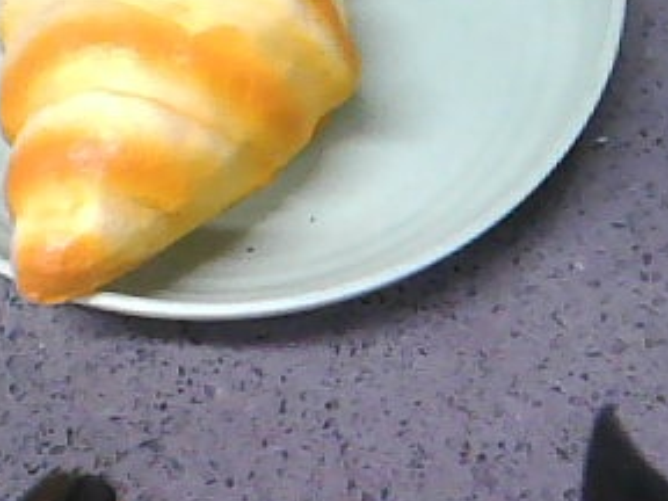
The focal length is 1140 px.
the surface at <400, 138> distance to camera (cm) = 29
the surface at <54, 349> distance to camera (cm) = 27
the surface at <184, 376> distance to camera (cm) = 26
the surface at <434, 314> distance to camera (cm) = 27
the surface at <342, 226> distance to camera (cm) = 28
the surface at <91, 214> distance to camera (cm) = 23
